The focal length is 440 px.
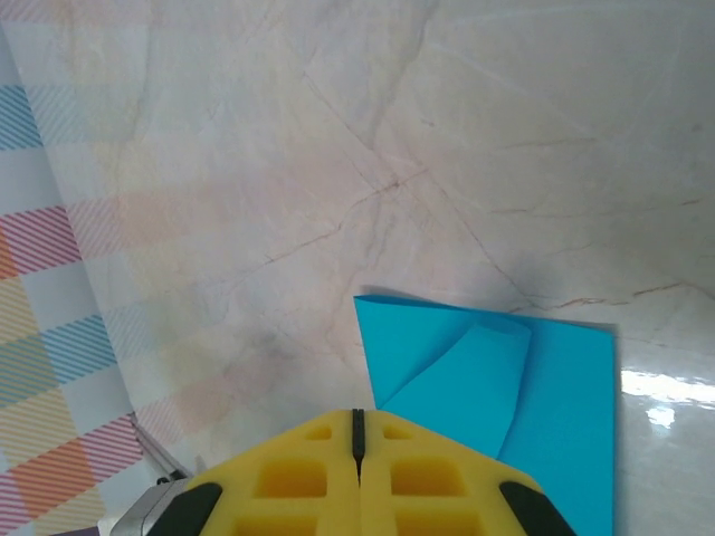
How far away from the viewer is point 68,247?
0.661 m

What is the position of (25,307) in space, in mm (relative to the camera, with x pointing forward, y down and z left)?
(624, 55, 470)

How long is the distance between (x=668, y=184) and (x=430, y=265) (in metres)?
0.070

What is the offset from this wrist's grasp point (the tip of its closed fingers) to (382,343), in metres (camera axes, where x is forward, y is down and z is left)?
(0.080, -0.006, -0.010)

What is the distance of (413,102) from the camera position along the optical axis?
0.131 metres

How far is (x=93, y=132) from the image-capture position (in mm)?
396

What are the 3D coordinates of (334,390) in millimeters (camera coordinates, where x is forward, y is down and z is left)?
(213, 59, 9)

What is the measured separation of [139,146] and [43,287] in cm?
45.2

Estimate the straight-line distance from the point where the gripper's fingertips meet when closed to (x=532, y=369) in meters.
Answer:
0.061

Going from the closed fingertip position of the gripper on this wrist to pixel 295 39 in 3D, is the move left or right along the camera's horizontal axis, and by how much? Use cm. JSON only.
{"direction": "left", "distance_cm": 2.3}

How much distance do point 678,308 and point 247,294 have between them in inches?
8.15

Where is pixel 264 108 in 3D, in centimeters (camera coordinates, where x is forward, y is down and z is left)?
(18.9, -6.9, 3.8)

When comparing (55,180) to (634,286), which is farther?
(55,180)

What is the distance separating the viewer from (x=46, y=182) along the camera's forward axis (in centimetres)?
64.2

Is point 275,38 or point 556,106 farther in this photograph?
point 275,38

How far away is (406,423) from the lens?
0.081 m

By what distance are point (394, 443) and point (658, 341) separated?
7.0 centimetres

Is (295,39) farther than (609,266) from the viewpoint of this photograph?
Yes

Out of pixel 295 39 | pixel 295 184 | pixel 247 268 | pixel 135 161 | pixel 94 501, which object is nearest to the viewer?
pixel 295 39

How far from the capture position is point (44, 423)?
63.8 cm

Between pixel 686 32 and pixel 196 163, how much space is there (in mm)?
231

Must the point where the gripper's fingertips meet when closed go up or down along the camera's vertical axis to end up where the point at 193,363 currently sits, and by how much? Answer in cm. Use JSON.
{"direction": "down", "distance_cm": 4.4}

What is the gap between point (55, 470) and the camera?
0.648 m

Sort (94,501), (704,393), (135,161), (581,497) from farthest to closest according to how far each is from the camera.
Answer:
1. (94,501)
2. (135,161)
3. (581,497)
4. (704,393)

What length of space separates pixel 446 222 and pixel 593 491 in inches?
3.46

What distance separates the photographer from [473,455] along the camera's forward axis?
0.070 meters

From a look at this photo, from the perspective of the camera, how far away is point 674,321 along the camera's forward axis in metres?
0.097
